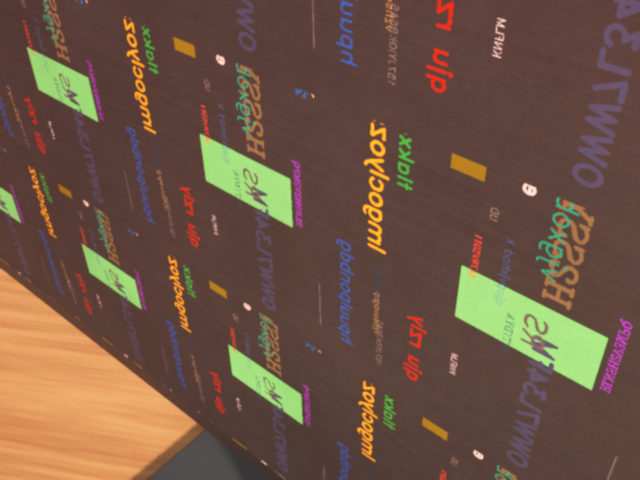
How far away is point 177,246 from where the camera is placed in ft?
0.905

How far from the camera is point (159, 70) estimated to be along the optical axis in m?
0.227

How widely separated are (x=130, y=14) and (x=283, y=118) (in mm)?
61

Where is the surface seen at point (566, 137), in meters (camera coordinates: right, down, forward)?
(0.047, -0.019, 0.146)

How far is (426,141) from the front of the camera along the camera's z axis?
0.170 m

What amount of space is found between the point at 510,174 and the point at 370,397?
0.104 m

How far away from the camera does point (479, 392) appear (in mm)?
202

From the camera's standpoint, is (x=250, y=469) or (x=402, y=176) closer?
(x=402, y=176)

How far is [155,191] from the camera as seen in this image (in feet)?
0.874

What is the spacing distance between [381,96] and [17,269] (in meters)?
0.303

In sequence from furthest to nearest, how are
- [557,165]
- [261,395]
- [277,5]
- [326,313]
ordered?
1. [261,395]
2. [326,313]
3. [277,5]
4. [557,165]

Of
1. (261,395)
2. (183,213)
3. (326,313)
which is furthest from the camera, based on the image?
(261,395)

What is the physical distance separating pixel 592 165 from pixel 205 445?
340 millimetres

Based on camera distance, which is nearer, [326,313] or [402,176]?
[402,176]

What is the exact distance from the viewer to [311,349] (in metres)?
0.249

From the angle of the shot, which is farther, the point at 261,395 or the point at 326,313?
the point at 261,395

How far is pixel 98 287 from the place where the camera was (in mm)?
348

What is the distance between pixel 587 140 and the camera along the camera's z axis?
0.470 feet

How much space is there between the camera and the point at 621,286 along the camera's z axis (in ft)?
0.508

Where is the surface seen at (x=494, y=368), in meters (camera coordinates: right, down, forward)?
(0.044, 0.032, 0.193)

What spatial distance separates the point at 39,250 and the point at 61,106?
0.382ft

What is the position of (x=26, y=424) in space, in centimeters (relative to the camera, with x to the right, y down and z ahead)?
(-17.6, 11.0, 46.3)
